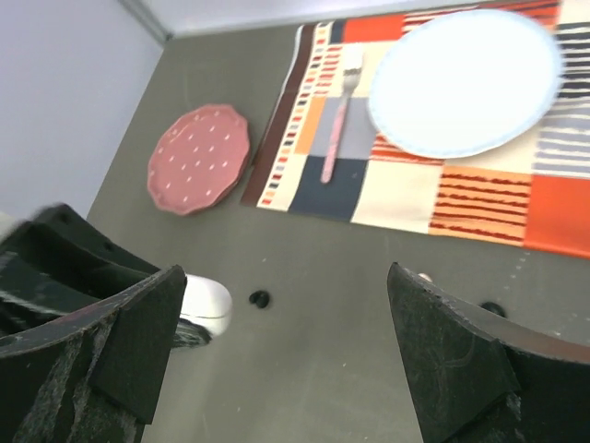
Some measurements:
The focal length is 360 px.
<question>At what distance from the camera does point [575, 246] appear? Use millimetres. No need to be exact. Format: JSON</question>
<answer>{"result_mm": 345}</answer>
<question>Is point [392, 149] in front of point [576, 222], as seen from the camera? Format: JSON</question>
<answer>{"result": false}</answer>
<question>Please tell me whether point [588, 167] or point [98, 59] is farther from the camera. Format: JSON</question>
<answer>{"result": "point [98, 59]"}</answer>
<question>Give me the depth of point [452, 72]. Use millimetres. No need to be exact. Format: JSON</question>
<answer>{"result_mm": 453}</answer>
<question>Find the distance between point [587, 193] and the camera. Use millimetres. No need to be exact. Format: JSON</question>
<answer>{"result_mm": 359}</answer>
<question>How far is point [587, 193] away from point [576, 222]? Use millimetres. No need to be exact. Format: JSON</question>
<answer>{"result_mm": 34}</answer>
<question>Any idea how far point [588, 167] is from point [392, 149]? Use millimetres. No need to be exact. Format: JSON</question>
<answer>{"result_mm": 205}</answer>
